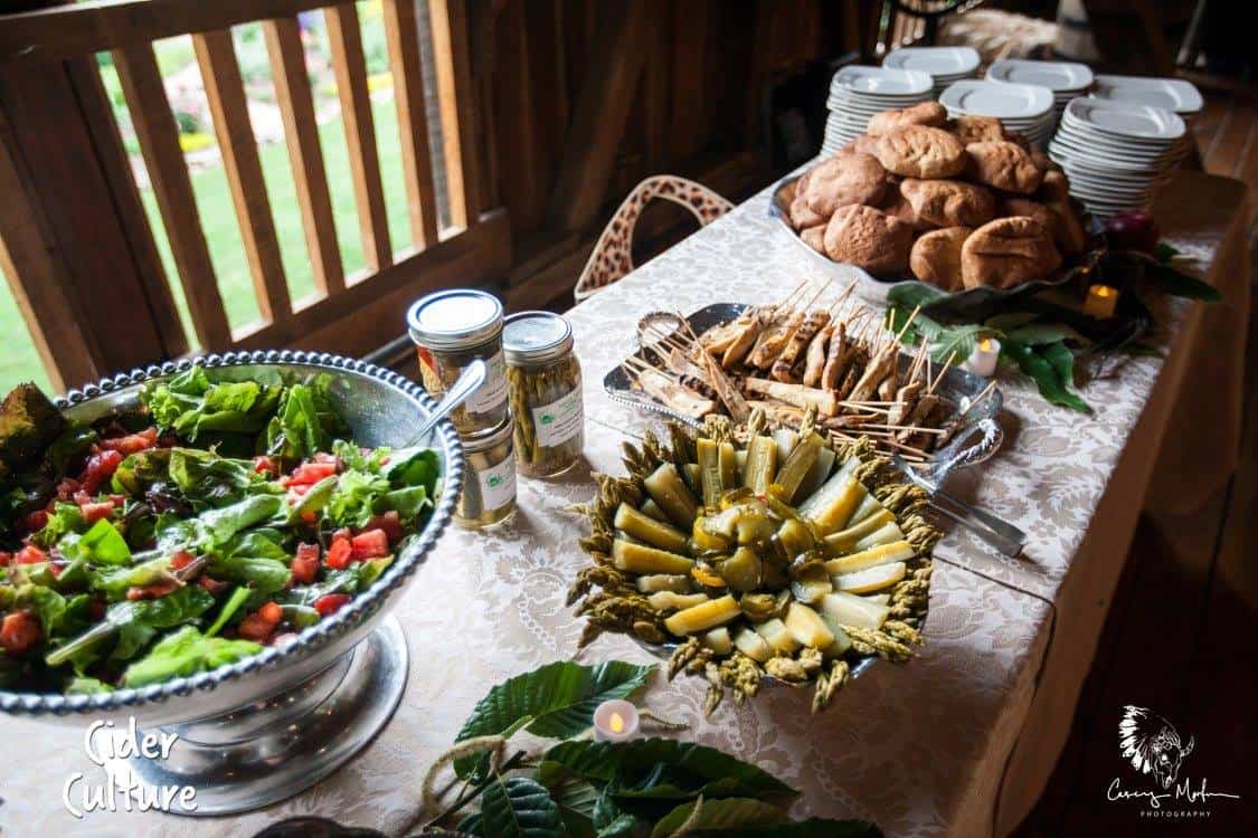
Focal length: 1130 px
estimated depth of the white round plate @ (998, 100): 212 cm
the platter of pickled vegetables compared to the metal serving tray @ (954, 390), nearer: the platter of pickled vegetables
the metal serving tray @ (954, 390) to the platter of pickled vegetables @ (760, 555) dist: 50 cm
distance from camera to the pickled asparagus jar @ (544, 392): 123 cm
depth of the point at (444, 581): 118 cm
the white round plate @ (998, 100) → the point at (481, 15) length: 119 cm
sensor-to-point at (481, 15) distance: 260 cm
